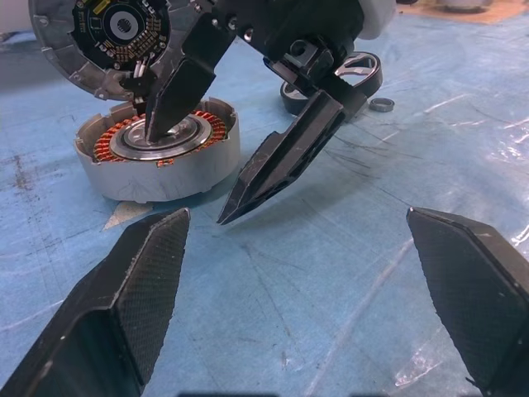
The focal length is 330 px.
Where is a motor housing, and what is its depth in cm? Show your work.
Pixel: (170, 177)
Edge pixels: (77, 156), (240, 146)
Size in the image = √((240 − 77)² + (156 − 146)²) = 163 px
Physical size ≈ 8.6 cm
Distance = focal length × physical size / size in the image = 330 × 8.6 / 163 = 17.4 cm
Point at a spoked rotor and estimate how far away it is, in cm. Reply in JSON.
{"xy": [368, 73], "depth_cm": 24.4}
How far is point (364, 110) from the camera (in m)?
0.27
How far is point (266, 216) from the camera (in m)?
0.17
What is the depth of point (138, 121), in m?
0.20
